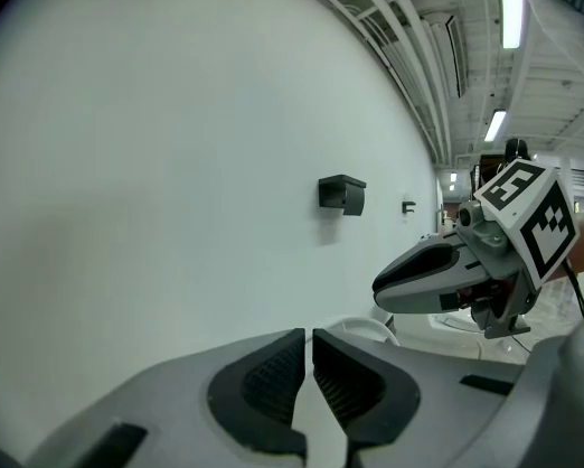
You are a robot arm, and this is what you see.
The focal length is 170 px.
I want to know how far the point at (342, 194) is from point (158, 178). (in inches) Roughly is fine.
20 in
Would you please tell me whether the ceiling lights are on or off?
The ceiling lights are on.
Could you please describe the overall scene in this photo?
A wide-angle view shows a large, plain white wall with dark fixtures mounted on it, and an exposed ceiling with pipes and bright strip lights to the right. Black gripper fingers with ridged inner surfaces reach in from the bottom, and another grey gripper-like device carrying black-and-white square markers is on the right.
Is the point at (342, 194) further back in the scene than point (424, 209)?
Nope
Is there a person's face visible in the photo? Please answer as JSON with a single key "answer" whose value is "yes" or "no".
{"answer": "no"}
